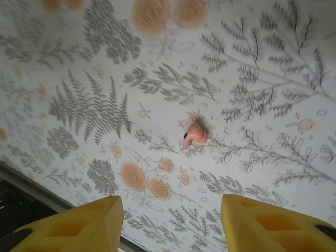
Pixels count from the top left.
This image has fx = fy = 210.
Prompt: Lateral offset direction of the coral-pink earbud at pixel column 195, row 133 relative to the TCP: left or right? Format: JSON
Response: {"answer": "right"}

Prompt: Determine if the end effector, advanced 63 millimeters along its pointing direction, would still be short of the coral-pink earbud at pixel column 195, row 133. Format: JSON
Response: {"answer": true}

